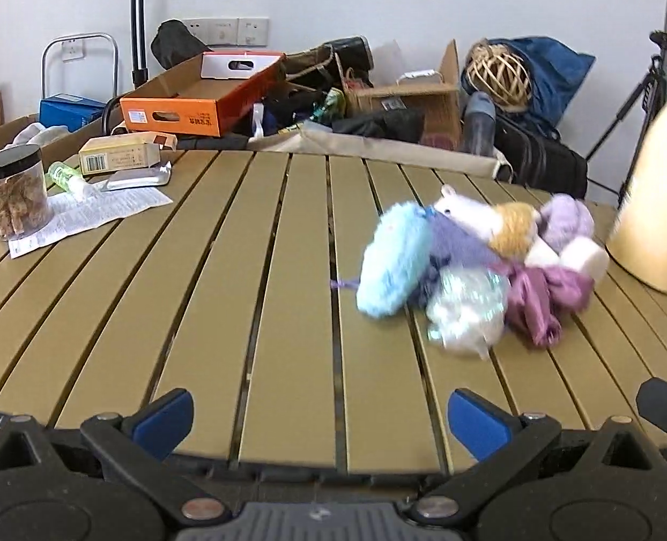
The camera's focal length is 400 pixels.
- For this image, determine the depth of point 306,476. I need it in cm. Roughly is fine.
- The depth is 20 cm.
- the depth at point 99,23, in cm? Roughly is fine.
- It's 92 cm away.
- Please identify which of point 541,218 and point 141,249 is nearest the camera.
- Point 141,249 is in front.
